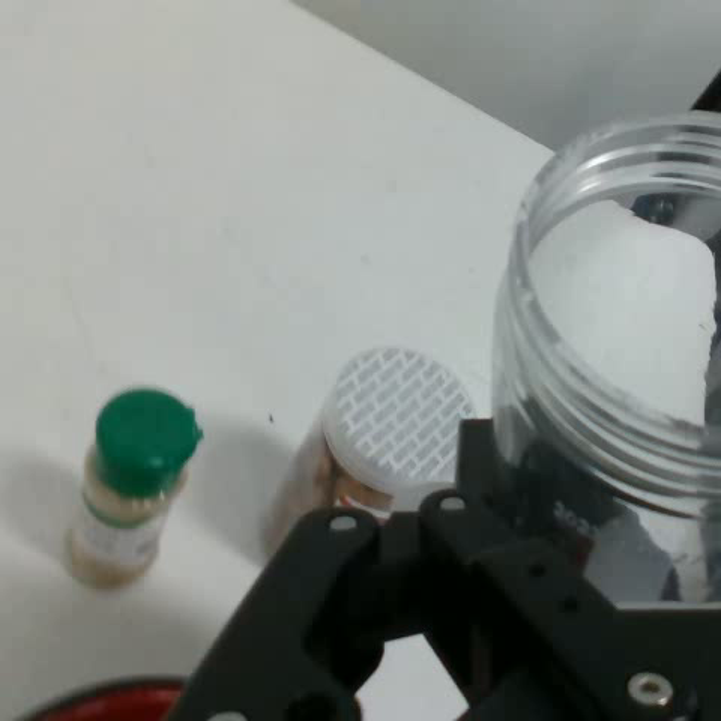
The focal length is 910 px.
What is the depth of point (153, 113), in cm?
58.2
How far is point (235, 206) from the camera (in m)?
0.565
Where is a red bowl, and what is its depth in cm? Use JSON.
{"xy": [138, 699], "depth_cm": 32.2}
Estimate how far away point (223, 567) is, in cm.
42.7
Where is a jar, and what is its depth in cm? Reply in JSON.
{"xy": [147, 434], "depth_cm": 33.7}
